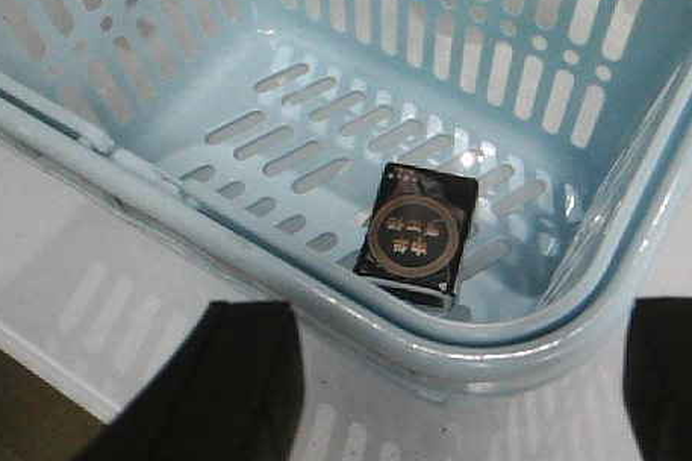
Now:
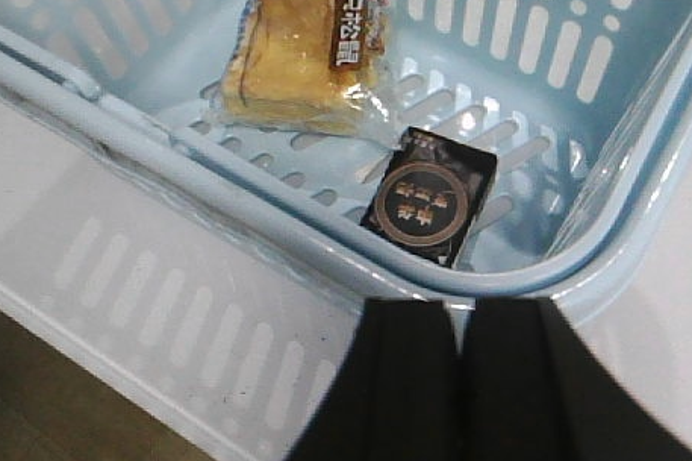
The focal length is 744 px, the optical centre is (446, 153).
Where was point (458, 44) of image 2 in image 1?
[455, 91]
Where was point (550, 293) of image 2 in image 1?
[543, 342]
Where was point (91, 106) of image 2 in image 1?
[105, 161]
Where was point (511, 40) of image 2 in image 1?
[507, 87]
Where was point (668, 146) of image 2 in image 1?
[655, 198]
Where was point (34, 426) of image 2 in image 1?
out of view
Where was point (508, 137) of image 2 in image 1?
[504, 180]
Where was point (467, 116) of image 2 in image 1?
[464, 159]
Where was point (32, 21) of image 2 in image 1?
[45, 72]
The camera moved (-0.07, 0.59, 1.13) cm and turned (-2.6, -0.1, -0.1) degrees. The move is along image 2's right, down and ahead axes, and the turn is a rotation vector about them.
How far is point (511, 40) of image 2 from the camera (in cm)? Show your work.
In image 1: (507, 87)
Lens distortion: small
Corrected for the turn = (507, 87) rotated by (2.6, 0.1, 0.1) degrees = (509, 53)
Disparity in y = 53 - 40 = 13 px
Pixels from centre = 53 - 153 = -100 px
Depth = (focal length * move down - pixels from centre * move ahead) / disparity = (744 * 0.59 - (-100) * 1.13) / 13 = (438.96 - (-113)) / 13 = 551.96 / 13 = 42.5 cm
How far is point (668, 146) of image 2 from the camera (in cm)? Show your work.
In image 1: (655, 198)
Lens distortion: small
Corrected for the turn = (655, 198) rotated by (2.6, 0.1, 0.1) degrees = (656, 165)
Disparity in y = 165 - 146 = 19 px
Pixels from centre = 165 - 153 = 12 px
Depth = (focal length * move down - pixels from centre * move ahead) / disparity = (744 * 0.59 - 12 * 1.13) / 19 = (438.96 - 13.56) / 19 = 425.4 / 19 = 22.4 cm
